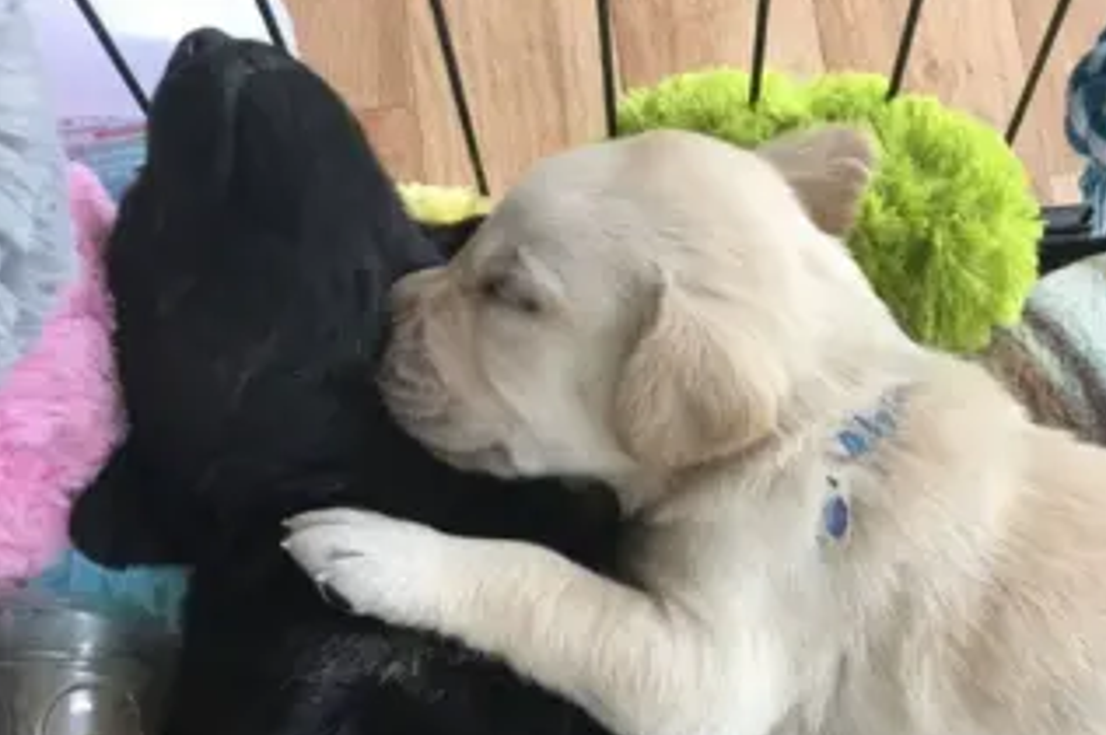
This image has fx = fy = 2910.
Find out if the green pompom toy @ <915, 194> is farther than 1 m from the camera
Nope
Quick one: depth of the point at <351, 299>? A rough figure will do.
The depth is 0.59 m.
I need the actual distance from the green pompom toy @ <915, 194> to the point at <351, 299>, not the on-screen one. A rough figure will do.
Roughly 0.17 m.
